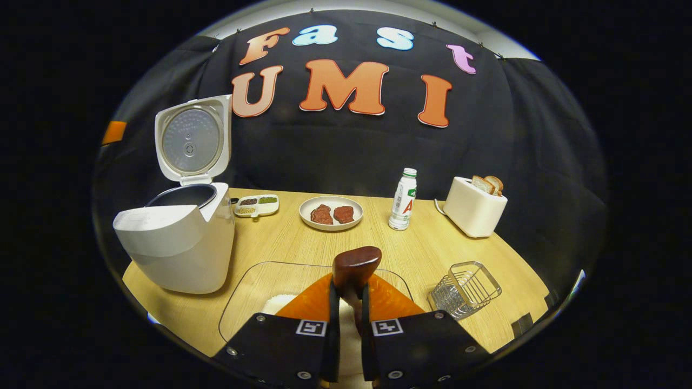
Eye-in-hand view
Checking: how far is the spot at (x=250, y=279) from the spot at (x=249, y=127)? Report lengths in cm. 73.7cm
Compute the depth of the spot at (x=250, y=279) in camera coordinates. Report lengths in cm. 26.5cm
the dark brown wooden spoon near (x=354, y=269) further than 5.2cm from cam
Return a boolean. true
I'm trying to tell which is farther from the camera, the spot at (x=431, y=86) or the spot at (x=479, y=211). the spot at (x=431, y=86)
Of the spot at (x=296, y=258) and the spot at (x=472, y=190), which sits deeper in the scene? the spot at (x=472, y=190)
